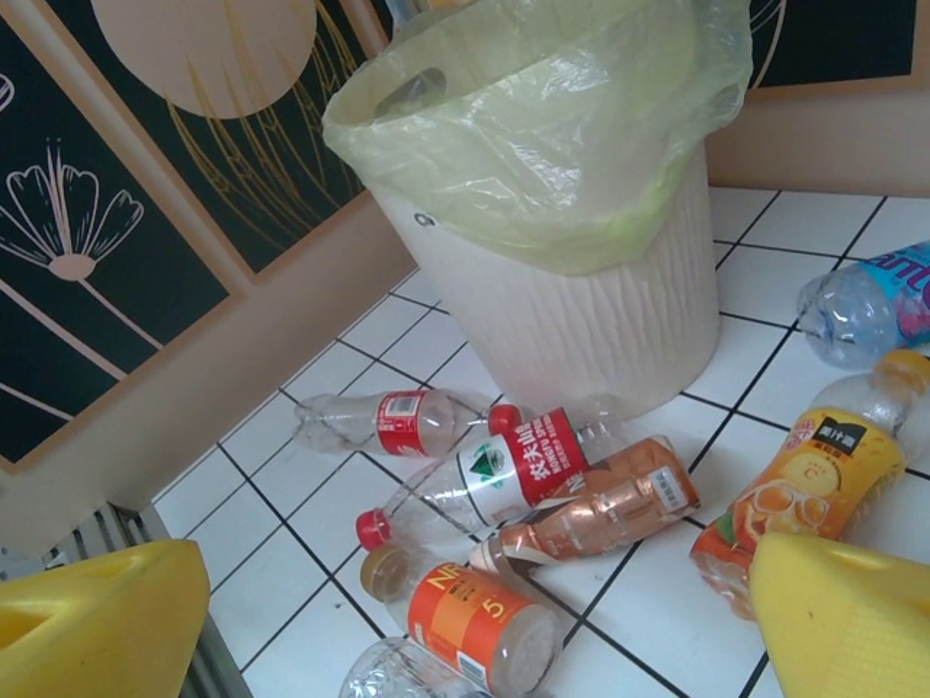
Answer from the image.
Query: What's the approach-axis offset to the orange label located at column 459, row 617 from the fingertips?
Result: Around 17.2cm to go.
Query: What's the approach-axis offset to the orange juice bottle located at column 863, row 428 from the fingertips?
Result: Around 21.2cm to go.
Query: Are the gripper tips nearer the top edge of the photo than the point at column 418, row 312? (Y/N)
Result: N.
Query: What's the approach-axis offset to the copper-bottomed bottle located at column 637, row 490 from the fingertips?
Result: Around 22.1cm to go.
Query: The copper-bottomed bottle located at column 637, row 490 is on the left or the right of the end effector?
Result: That's right.
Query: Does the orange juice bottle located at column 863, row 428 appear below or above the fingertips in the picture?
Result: The orange juice bottle located at column 863, row 428 appears above the fingertips in the picture.
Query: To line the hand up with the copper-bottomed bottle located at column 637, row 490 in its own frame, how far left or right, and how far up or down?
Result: It's 10.7cm to the right and 16.8cm down in the gripper's frame.
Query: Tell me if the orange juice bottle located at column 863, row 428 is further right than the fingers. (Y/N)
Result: Y.
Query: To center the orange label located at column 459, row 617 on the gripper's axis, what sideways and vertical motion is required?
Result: To center the orange label located at column 459, row 617 on the tool axis, the gripper moves 0.6cm to the left and 22.5cm down.
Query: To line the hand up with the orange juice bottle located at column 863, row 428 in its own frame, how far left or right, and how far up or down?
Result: Aligning the claw with the orange juice bottle located at column 863, row 428 in the end effector's frame takes 23.1cm to the right and 11.5cm down.
